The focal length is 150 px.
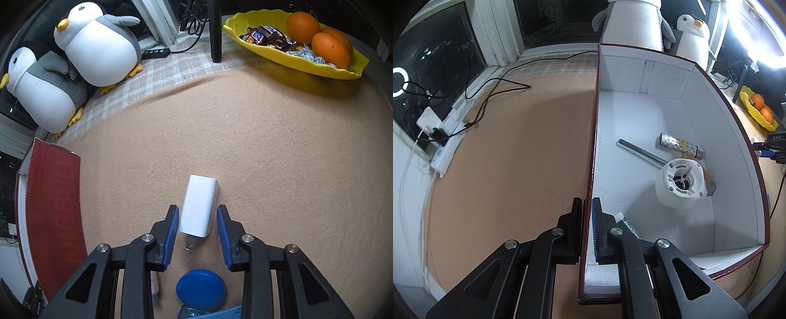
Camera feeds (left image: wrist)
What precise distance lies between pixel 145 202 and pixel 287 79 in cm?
24.9

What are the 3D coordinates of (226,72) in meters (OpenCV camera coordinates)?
(0.042, -0.138, 0.180)

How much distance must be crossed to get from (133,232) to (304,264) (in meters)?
0.170

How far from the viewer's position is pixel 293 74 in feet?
0.512

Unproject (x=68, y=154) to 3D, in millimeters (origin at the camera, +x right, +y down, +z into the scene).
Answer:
(-217, -26, 187)

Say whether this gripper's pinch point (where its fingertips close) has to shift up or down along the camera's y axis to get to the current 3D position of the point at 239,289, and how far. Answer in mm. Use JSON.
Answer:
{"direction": "down", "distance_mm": 87}

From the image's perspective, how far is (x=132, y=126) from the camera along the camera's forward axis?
7.71 inches

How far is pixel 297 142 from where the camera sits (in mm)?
137

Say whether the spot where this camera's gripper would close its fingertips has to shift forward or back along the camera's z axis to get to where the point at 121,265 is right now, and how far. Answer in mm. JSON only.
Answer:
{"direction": "back", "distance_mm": 68}

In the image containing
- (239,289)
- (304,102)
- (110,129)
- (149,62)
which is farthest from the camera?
(149,62)

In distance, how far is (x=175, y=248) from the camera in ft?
0.470

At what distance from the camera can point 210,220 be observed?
11.4cm

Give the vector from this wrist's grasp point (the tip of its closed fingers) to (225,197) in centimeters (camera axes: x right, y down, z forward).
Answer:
(2.7, -1.0, 1.5)

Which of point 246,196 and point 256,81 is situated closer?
point 246,196

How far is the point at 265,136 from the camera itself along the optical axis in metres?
0.148

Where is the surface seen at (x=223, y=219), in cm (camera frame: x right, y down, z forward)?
(1.8, 3.3, 9.8)

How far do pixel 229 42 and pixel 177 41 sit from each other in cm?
11.6

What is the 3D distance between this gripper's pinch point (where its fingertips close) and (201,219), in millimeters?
18

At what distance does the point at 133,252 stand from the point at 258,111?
0.177 meters

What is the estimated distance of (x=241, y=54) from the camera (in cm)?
18.5

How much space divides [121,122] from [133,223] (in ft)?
0.485

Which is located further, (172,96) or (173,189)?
(172,96)

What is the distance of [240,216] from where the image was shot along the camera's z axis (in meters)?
0.137

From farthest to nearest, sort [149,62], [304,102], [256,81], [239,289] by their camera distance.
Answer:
[149,62], [256,81], [304,102], [239,289]

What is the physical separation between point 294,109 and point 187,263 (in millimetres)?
214

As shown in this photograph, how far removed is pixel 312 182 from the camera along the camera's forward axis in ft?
0.408
